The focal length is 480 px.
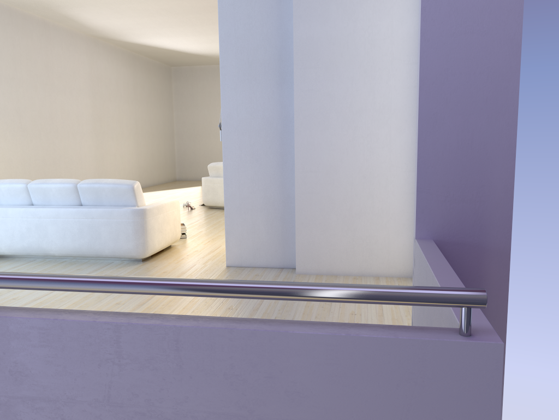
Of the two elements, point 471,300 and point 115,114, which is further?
point 115,114

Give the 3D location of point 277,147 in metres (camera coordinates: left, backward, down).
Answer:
(0.02, -4.54, -0.59)

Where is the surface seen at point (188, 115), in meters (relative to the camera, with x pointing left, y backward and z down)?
(2.90, -15.36, -3.01)

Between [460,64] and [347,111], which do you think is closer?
[460,64]

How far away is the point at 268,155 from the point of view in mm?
4564

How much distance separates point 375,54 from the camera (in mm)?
4091

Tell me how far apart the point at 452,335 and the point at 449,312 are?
0.22m

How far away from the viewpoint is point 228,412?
1.20 meters

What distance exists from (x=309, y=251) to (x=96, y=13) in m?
6.99

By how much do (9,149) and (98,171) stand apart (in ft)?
9.30

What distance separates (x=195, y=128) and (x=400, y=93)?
12.0 metres

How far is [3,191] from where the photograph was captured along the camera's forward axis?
519cm

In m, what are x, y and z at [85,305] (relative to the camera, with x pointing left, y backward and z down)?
(1.48, -3.70, 0.73)

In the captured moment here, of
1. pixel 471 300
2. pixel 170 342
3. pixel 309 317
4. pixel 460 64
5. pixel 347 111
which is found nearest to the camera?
pixel 471 300

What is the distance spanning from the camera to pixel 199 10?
28.7 ft

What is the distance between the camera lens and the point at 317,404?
3.80ft

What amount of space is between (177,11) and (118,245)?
5553 mm

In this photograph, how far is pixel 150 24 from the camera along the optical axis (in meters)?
9.78

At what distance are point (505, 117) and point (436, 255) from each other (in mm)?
688

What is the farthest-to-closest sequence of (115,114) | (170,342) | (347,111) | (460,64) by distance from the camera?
1. (115,114)
2. (347,111)
3. (460,64)
4. (170,342)

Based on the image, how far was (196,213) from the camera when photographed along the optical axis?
27.6ft

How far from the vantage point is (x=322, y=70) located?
419 centimetres

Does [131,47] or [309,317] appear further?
[131,47]
